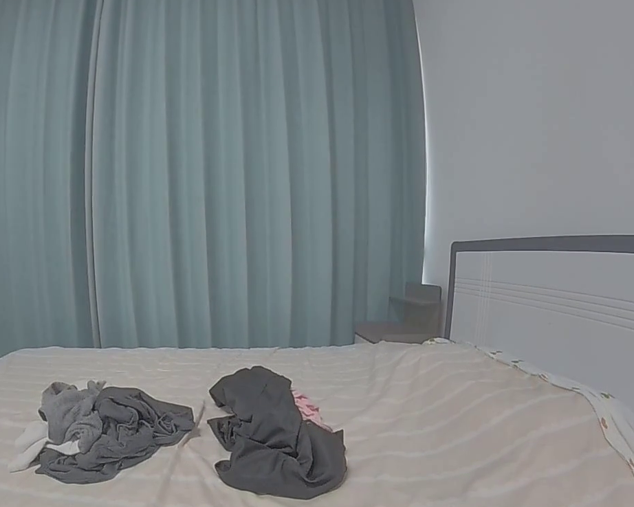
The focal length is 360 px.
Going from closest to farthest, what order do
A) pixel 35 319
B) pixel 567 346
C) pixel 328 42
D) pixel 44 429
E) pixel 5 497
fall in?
pixel 5 497 < pixel 44 429 < pixel 567 346 < pixel 35 319 < pixel 328 42

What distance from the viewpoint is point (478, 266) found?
138.8 centimetres

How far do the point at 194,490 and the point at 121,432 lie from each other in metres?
0.193

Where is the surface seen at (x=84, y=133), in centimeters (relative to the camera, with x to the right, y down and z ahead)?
(-115.0, -68.6, 161.7)

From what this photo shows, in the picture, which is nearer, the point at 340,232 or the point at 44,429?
the point at 44,429

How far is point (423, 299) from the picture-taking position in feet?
5.830

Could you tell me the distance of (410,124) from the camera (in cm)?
193.4

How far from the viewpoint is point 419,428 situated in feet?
2.250

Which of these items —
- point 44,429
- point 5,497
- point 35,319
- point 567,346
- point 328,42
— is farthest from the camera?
point 328,42

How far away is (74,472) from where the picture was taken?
1.354 ft

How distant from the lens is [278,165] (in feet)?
5.774

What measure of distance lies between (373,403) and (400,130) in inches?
60.63

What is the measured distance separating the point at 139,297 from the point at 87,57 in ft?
4.410

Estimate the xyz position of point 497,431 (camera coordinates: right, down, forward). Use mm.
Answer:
(349, 305, 583)

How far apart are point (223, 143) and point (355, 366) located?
121.7cm

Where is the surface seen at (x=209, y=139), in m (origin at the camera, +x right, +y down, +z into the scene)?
(-0.502, -0.570, 1.707)

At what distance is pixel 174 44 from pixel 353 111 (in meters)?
0.968

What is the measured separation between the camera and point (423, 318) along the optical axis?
1.747m

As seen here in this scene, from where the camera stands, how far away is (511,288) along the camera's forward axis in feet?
3.859

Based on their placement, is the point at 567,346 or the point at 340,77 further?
the point at 340,77

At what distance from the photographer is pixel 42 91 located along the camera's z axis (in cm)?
152.9

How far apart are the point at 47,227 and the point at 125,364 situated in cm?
97.6

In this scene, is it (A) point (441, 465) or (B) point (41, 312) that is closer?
(A) point (441, 465)
